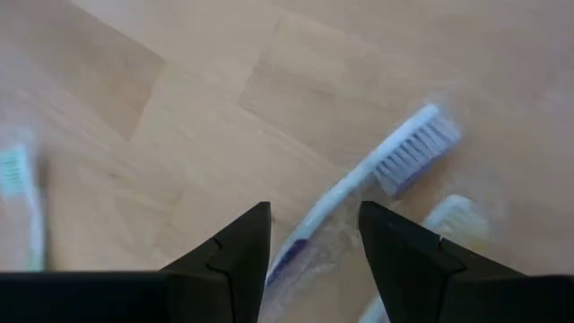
**Is the pointing axis of your fingers within 3.8 centimeters of the wrapped toothbrush near x=359, y=183?**
yes

**From the fingertips, how far forward (along the gripper axis) is the wrapped toothbrush near x=359, y=183 in cm?**
0.6

